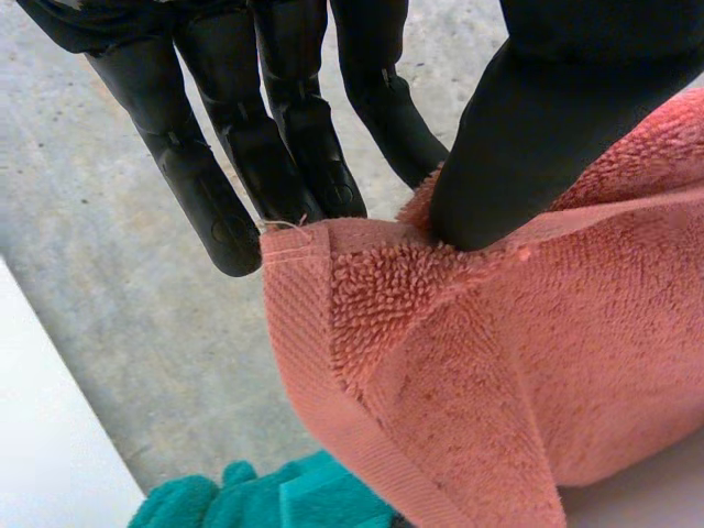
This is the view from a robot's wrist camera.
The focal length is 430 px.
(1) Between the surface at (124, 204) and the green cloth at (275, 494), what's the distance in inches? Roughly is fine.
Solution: 17 inches
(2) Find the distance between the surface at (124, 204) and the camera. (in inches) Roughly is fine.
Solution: 23 inches
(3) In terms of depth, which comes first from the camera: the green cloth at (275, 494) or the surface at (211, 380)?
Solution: The green cloth at (275, 494)
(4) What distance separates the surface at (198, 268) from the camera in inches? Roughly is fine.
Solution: 24 inches
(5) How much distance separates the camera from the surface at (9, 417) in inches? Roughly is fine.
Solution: 17 inches
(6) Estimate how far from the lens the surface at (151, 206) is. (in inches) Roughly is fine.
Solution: 23 inches
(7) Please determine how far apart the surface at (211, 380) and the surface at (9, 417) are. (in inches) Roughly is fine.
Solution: 9 inches
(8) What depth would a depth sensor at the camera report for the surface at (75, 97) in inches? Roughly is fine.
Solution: 23 inches
